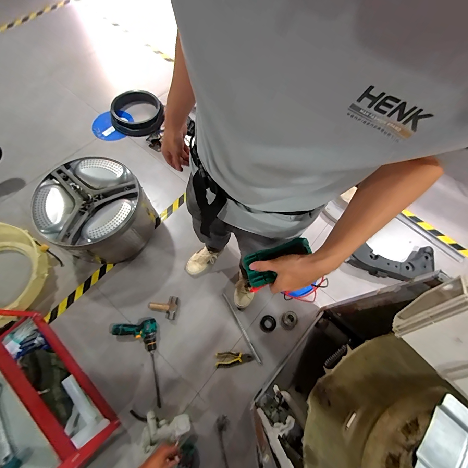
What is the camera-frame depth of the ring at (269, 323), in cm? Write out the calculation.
Edge pixels: (267, 314), (267, 333)
True span across the line of sight ≈ 9.5 cm
Apparent span = 333 − 314 = 19 px
Focal length ≈ 230 px
Distance = focal length × true span ÷ apparent span = 230 × 9.5 ÷ 19 = 115.0 cm
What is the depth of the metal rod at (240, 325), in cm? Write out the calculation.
Edge pixels: (222, 292), (260, 364)
True span across the line of sight ≈ 42.2 cm
Apparent span = √((260 − 222)² + (364 − 292)²) = 81 px
Distance = focal length × true span ÷ apparent span = 230 × 42.2 ÷ 81 = 119.8 cm
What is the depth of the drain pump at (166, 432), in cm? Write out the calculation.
Edge pixels: (143, 430), (190, 430)
True span across the line of sight ≈ 20.5 cm
Apparent span = 190 − 143 = 47 px
Distance = focal length × true span ÷ apparent span = 230 × 20.5 ÷ 47 = 100.3 cm
